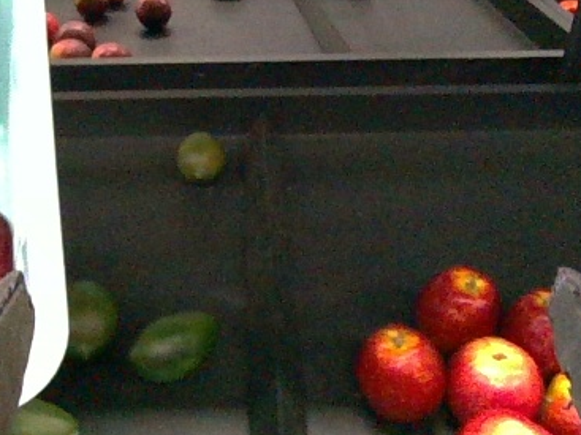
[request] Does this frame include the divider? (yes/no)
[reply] yes
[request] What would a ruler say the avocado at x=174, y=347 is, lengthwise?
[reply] approx. 8.5 centimeters
